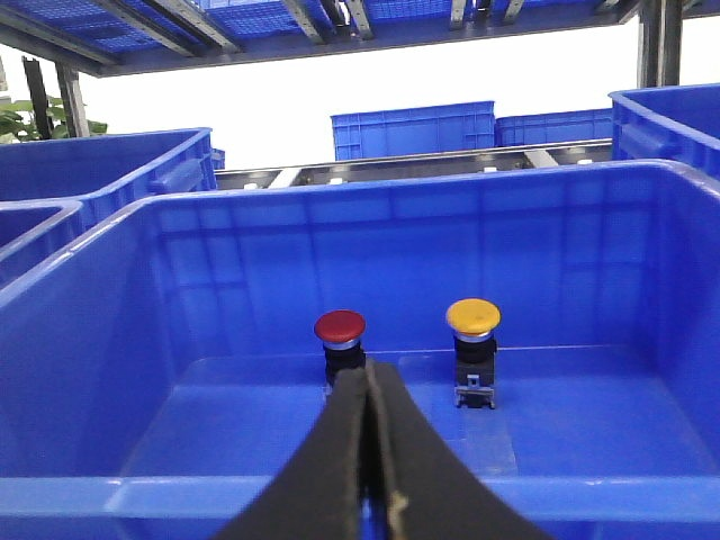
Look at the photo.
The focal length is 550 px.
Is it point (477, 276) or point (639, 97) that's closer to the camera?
Going with point (477, 276).
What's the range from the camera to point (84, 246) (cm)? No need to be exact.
Point (84, 246) sits about 38 centimeters away.
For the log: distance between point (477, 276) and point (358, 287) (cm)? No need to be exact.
About 10 centimeters, straight-line.
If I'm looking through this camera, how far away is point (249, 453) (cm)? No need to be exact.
Roughly 41 centimeters.
